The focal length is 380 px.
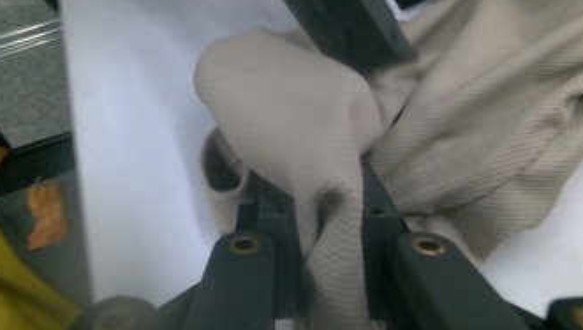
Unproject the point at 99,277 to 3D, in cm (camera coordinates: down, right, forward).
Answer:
(3.0, -5.2, 10.0)

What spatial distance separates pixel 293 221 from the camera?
3.07 inches

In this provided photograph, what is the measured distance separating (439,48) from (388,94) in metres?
0.033

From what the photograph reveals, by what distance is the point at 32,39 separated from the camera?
1132 millimetres

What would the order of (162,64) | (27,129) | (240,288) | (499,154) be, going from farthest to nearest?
(27,129), (162,64), (499,154), (240,288)

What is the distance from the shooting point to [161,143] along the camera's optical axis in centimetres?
11.9

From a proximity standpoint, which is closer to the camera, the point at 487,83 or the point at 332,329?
the point at 332,329

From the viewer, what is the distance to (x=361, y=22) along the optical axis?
102 mm

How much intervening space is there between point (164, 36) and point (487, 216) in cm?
12.5

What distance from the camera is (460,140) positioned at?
10.4 cm

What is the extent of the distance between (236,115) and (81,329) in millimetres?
49

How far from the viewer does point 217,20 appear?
0.149 meters

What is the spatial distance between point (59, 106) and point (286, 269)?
114.0 cm

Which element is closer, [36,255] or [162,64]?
[162,64]

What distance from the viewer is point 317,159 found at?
7.7 cm

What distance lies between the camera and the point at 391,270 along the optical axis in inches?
2.81

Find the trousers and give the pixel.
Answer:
[293,101]

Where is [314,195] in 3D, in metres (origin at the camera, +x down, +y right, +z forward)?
(0.006, 0.004, 0.077)
